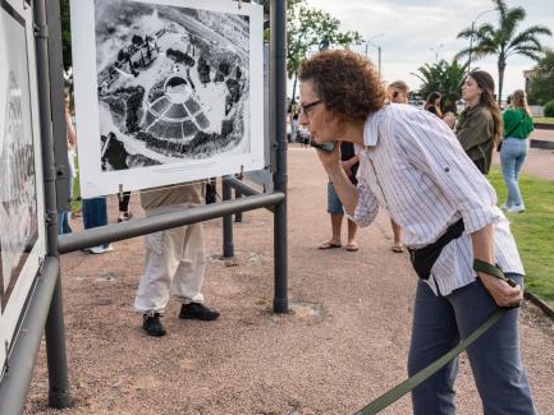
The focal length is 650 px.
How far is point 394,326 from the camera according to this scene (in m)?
5.58

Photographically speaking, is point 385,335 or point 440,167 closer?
point 440,167

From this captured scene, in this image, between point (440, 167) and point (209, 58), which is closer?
point (440, 167)

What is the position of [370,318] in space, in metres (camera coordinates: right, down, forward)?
(0.82, 0.99, 5.74)

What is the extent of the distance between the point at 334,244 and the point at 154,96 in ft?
15.0

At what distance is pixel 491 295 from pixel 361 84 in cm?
98

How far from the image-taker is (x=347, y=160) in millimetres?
7858

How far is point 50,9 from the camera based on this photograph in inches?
131

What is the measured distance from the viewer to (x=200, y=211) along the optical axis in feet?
15.0

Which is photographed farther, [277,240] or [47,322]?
[277,240]

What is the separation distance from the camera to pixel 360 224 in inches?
128

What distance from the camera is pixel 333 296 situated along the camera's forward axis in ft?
20.9

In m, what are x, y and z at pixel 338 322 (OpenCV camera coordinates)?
(0.53, 1.00, 5.62)

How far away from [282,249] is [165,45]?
2.16 metres

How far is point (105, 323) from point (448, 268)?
3581 mm

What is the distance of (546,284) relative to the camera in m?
6.82

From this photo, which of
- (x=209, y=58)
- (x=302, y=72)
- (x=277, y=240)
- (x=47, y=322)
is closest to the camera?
(x=302, y=72)

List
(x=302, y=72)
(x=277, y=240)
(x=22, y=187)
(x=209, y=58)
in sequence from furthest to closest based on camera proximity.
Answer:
(x=277, y=240) > (x=209, y=58) > (x=302, y=72) > (x=22, y=187)

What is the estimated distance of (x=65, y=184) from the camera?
11.6 feet

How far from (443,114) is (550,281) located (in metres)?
6.99

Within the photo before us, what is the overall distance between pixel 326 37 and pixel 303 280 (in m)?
40.5

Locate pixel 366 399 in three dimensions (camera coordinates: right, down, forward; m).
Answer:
(0.57, 1.23, 4.13)

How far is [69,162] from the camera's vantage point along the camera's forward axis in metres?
3.68
